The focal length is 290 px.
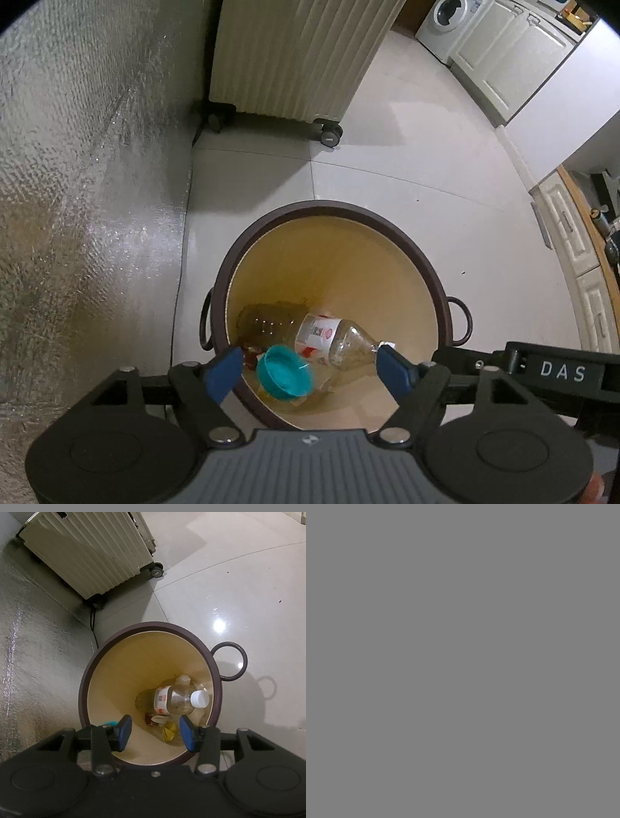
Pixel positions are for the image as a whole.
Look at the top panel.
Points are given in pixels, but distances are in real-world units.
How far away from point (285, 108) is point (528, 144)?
130.4 centimetres

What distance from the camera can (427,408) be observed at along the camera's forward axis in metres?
0.071

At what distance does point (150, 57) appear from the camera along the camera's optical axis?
0.165m

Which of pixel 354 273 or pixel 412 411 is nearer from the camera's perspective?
pixel 412 411

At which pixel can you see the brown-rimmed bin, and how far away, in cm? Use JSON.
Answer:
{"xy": [423, 268], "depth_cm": 30.8}

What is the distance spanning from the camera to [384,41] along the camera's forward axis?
1395mm

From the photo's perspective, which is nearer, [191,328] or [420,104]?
[191,328]

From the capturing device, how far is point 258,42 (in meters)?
0.426

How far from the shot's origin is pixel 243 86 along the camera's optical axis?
52.9cm

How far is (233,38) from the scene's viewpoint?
0.410 m

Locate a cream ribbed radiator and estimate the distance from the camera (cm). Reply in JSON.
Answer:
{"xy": [287, 58], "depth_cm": 47.1}

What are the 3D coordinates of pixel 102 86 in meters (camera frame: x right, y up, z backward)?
(-0.122, 0.116, -0.107)

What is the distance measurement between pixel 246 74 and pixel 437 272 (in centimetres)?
64.1

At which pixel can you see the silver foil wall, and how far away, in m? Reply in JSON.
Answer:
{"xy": [77, 155], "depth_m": 0.106}

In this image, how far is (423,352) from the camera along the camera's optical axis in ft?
0.977

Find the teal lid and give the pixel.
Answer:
(285, 372)

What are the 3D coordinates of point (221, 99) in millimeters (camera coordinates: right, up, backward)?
(-205, 427, -553)

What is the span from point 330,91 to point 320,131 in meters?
0.170

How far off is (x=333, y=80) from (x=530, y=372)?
0.661m

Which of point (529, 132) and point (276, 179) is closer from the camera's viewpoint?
point (276, 179)

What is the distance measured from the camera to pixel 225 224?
541mm

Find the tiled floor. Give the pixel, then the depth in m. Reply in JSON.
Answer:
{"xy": [407, 163], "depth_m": 0.797}
